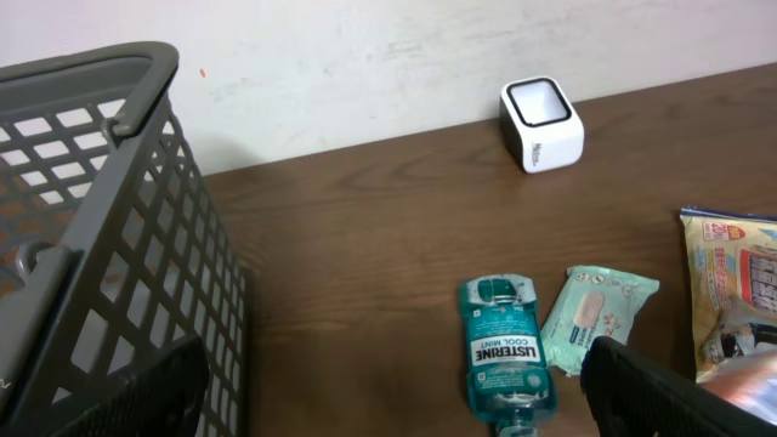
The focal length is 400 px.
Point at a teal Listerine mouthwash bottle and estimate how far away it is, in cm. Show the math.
Pixel: (511, 390)
Edge pixels: (468, 362), (541, 350)
Span in the image = √((541 - 468)² + (362 - 350)²) = 74 px
Real span ≈ 6.4 cm
Distance from the camera = focal length × real span / span in the image = 400 × 6.4 / 74 = 34.6 cm
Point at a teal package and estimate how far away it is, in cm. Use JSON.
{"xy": [605, 293], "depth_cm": 37.4}
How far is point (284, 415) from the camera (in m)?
0.37
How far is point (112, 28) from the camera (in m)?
0.51
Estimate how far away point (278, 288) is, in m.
0.48
